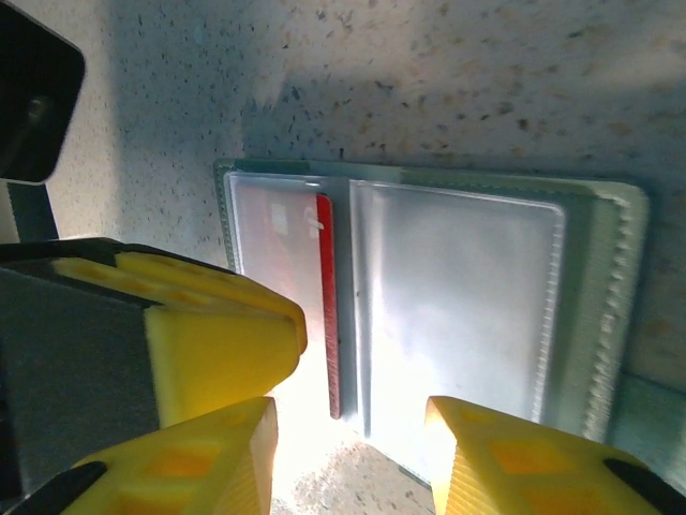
### If you stretched a string from point (176, 88) straight to the holder at (461, 290), how long would it be?
A. 7.1 inches
B. 15.4 inches
C. 33.5 inches
A

### Check whether the distance from the camera to the holder at (461, 290) exceeds 7.4 inches.
A. No
B. Yes
A

### Report the depth value at point (276, 239).
A. 3.8 inches
B. 6.1 inches
B

### Distance to point (373, 91) exceeds distance to point (623, 152) by how much?
A. 3.0 inches
B. 1.6 inches
B

### distance from camera to point (20, 495)?
A. 3.8 inches
B. 7.3 inches
C. 13.8 inches
A

